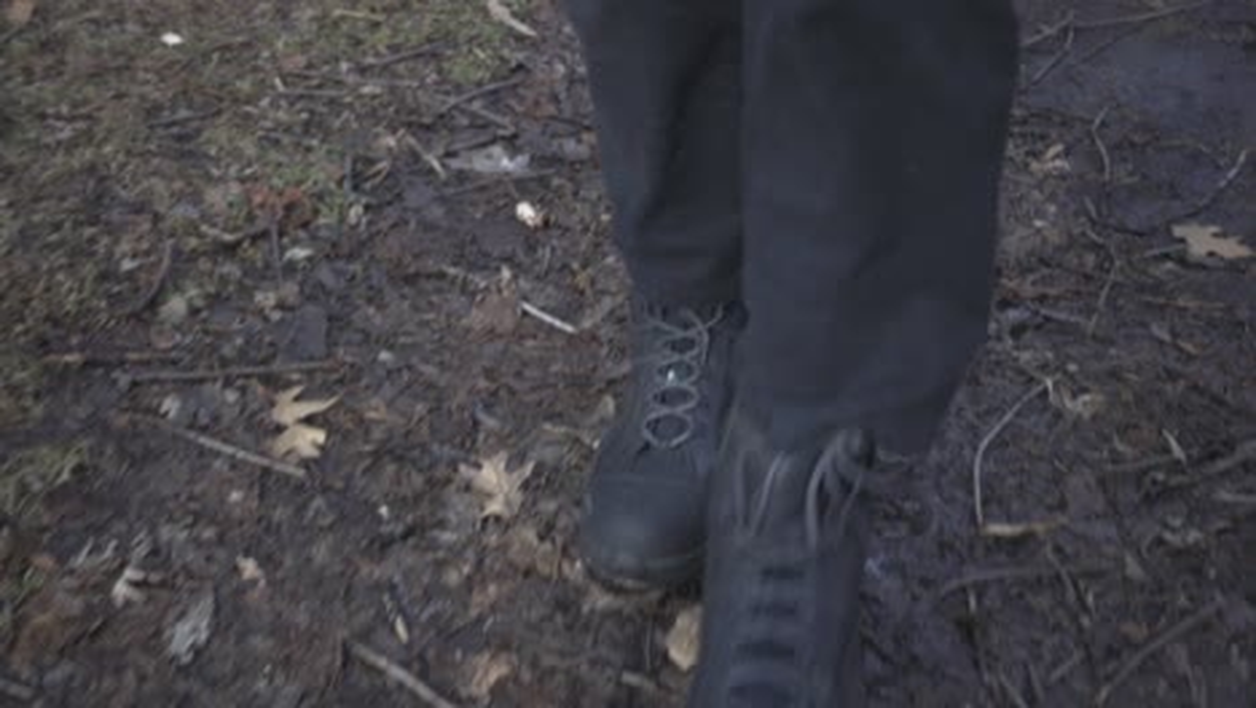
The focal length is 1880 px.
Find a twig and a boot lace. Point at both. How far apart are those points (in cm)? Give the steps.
Twig: pixel (229, 371), depth ≈ 172.9 cm
Boot lace: pixel (674, 374), depth ≈ 157.2 cm
Offset across the image ≈ 40.5 cm
Depth offset = 172.9 − 157.2 = 15.7 cm
Total distance = √(offset across the image² + depth offset²) = √(40.5² + 15.7²) = 43.4 cm
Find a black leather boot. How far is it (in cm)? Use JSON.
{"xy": [661, 451], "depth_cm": 155.4}
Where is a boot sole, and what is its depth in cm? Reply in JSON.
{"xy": [640, 569], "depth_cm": 151.2}
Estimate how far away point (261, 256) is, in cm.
187.0
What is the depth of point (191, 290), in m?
1.815
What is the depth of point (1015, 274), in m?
1.870
